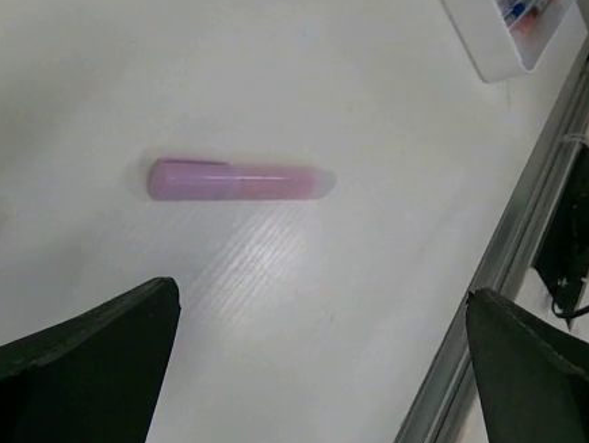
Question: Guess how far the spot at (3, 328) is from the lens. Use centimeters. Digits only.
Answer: 24.5

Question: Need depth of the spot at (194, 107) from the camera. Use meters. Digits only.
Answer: 0.310

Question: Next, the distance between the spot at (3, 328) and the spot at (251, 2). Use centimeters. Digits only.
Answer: 23.2

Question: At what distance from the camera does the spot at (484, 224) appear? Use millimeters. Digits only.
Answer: 482

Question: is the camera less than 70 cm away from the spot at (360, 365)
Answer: Yes.

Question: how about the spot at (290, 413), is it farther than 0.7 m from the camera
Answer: No.

